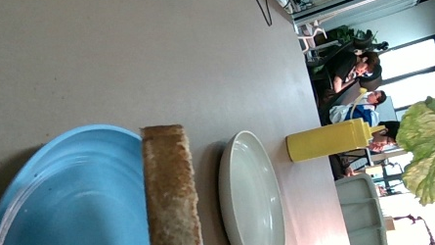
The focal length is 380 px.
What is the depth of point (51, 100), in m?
0.246
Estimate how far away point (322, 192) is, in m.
1.175
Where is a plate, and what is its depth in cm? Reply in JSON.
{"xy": [61, 241], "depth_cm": 21.9}
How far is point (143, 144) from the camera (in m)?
0.136
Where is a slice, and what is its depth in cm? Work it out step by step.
Position in the image: (173, 212)
Edges: (148, 226), (200, 221)
Apparent size = sqrt((200 - 148)**2 + (226 - 221)**2) = 52 px
Real size ~ 1.7 cm
Distance from the camera = focal length * real size / apparent size = 380 * 1.7 / 52 = 12.4 cm
